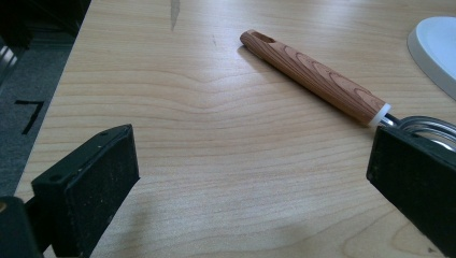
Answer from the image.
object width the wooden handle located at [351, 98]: 1.9 centimetres
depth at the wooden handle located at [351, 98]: 15.3 centimetres
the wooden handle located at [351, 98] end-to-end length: 12.0 centimetres
